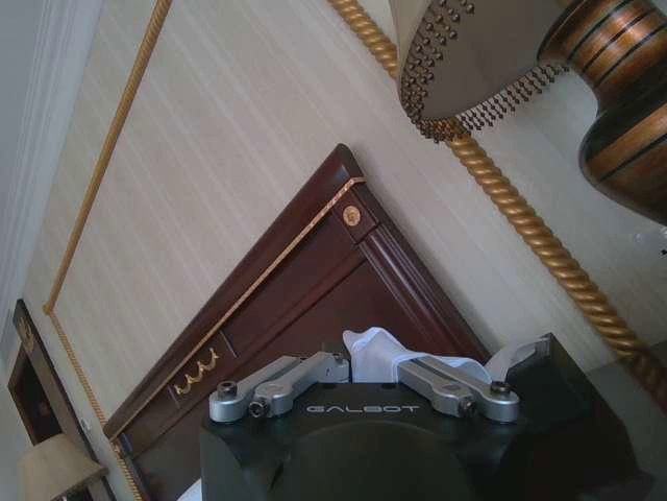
The camera sees the surface at (543, 307) at a depth of 0.73 m.
The camera is separated from the surface at (163, 385) by 1.55 m.
Between the surface at (79, 355) and the surface at (156, 342), the nearer to the camera turns out to be the surface at (156, 342).
Between the surface at (58, 193) and the surface at (30, 291), the one closer to the camera is the surface at (58, 193).
The surface at (465, 103) is at a depth of 0.64 m.
Measured point to point, the surface at (465, 103) and the surface at (58, 193) are 2.00 m apart.
